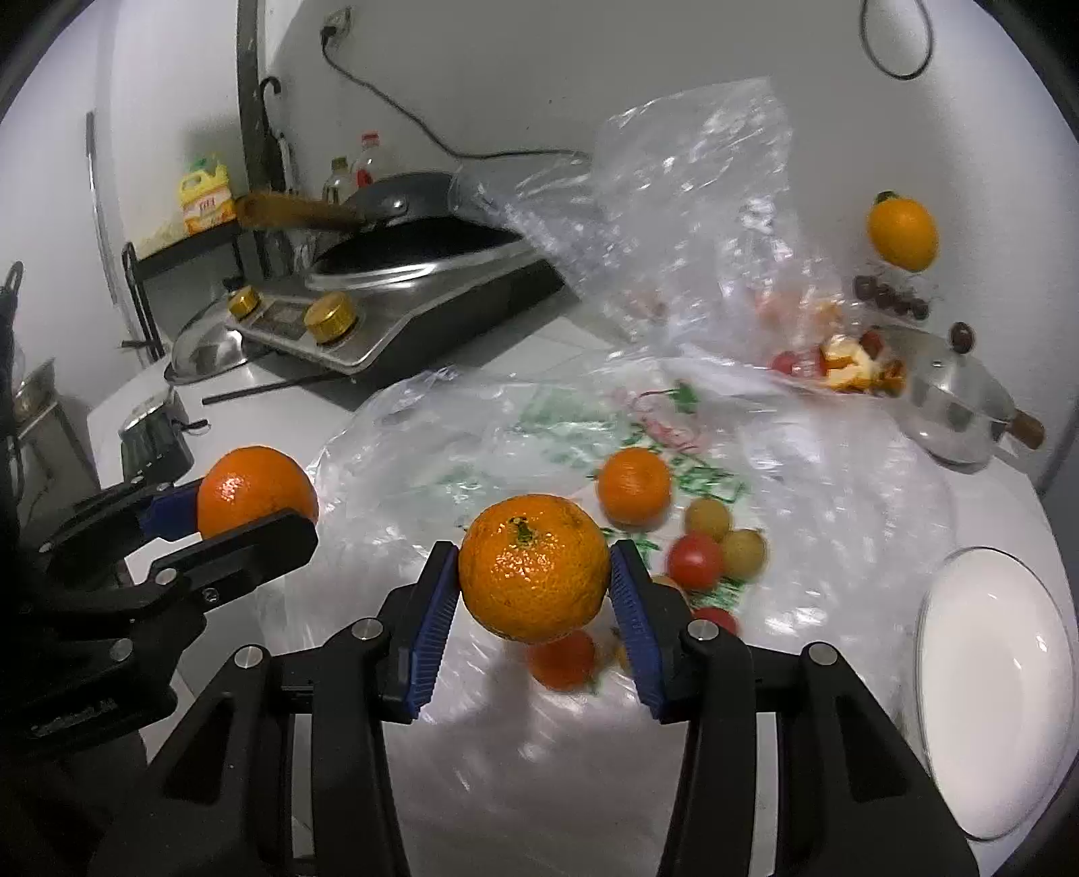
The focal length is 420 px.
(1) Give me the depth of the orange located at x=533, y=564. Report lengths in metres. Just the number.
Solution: 0.100
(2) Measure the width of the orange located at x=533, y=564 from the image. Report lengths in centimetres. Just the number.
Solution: 4.1
